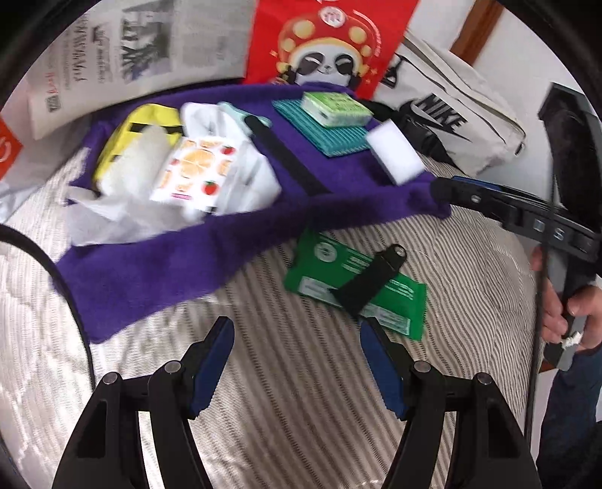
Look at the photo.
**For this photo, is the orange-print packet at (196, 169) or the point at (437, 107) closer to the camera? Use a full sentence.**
Between the orange-print packet at (196, 169) and the point at (437, 107), the one that comes first in depth is the orange-print packet at (196, 169).

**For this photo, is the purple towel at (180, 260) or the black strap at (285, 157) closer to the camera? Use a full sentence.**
Between the purple towel at (180, 260) and the black strap at (285, 157), the one that comes first in depth is the purple towel.

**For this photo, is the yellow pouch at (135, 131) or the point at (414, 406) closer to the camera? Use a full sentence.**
Between the yellow pouch at (135, 131) and the point at (414, 406), the one that comes first in depth is the point at (414, 406).

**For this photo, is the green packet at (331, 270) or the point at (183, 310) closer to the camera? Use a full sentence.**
Between the green packet at (331, 270) and the point at (183, 310), the one that comes first in depth is the point at (183, 310).

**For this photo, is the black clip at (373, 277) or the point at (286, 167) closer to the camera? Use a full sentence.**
Between the black clip at (373, 277) and the point at (286, 167), the one that comes first in depth is the black clip at (373, 277).

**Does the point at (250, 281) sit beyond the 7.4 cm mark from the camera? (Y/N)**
Y

